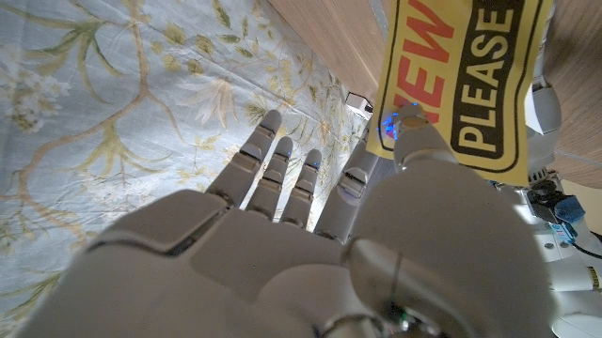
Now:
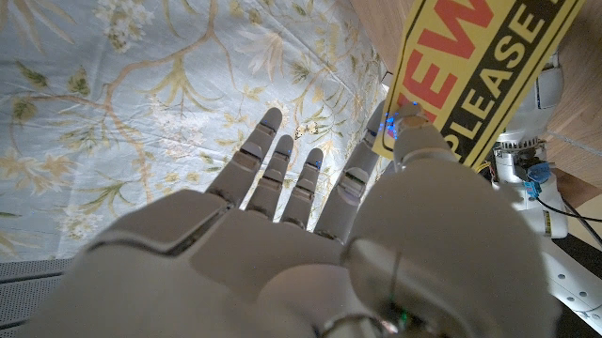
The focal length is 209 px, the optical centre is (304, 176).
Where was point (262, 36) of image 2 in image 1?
[207, 84]
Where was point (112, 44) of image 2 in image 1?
[18, 126]
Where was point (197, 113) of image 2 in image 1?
[143, 177]
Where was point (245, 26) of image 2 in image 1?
[185, 78]
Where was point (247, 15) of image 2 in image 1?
[186, 67]
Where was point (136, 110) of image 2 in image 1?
[64, 191]
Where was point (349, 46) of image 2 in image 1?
[305, 77]
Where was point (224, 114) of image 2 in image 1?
[176, 171]
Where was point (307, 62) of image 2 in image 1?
[262, 101]
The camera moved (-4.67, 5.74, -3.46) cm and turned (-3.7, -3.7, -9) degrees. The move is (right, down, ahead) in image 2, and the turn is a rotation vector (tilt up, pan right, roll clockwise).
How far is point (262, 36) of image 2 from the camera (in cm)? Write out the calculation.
Same point in image 1: (207, 84)
Lens distortion: small, but non-square pixels can throw off triangulation
Depth ~ 45.3 cm
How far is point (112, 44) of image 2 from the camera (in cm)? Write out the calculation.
Same point in image 1: (18, 126)
Lens distortion: small, but non-square pixels can throw off triangulation
Depth ~ 34.8 cm
